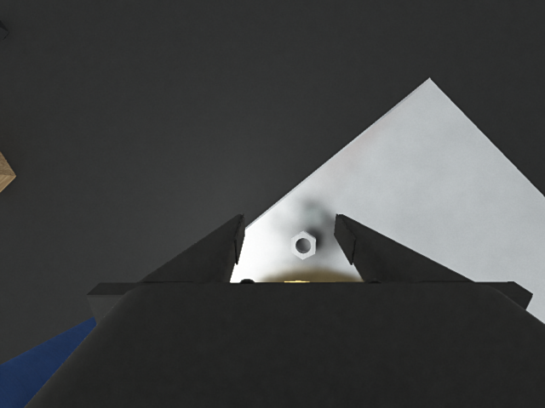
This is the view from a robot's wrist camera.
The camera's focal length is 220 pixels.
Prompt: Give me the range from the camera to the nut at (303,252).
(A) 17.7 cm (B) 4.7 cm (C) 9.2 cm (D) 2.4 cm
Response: (A)

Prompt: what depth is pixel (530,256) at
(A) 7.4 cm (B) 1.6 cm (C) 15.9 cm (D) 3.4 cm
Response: (C)

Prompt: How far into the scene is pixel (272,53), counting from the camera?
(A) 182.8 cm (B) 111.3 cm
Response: (B)

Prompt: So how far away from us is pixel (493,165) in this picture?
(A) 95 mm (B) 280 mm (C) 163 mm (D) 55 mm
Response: (C)

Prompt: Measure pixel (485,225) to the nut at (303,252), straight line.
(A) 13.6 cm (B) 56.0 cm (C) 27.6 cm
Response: (A)

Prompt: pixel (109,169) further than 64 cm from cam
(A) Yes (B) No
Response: (A)

